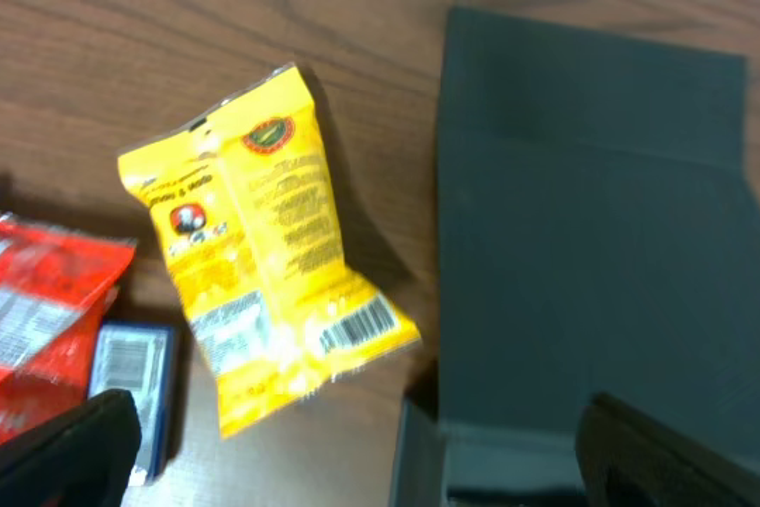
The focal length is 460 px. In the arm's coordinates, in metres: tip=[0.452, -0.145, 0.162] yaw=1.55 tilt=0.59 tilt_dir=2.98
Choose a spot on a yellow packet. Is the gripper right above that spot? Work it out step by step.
Yellow packet: pixel (292, 318)
Spot straight below the gripper: (326, 357)
Gap right in the image ≈ -0.016 m
Gap up in the image ≈ 0.019 m
Image right, in the arm's axes = (cos(yaw), sin(yaw)) = (cos(1.55), sin(1.55)) = (0.021, 1.000)
Image up, in the arm's axes = (-sin(yaw), cos(yaw)) = (-1.000, 0.021)
Move = gap right × image right + gap up × image up = -0.016 × (0.021, 1.000) + 0.019 × (-1.000, 0.021) = (-0.019, -0.016) m
Goal = tip + move = (0.452, -0.145) + (-0.019, -0.016) = (0.433, -0.161) m
Length of the move = √((-0.019)² + (-0.016)²) = 0.025 m
Lined up (within 0.02 m)? 0.025 ≥ 0.02, so no
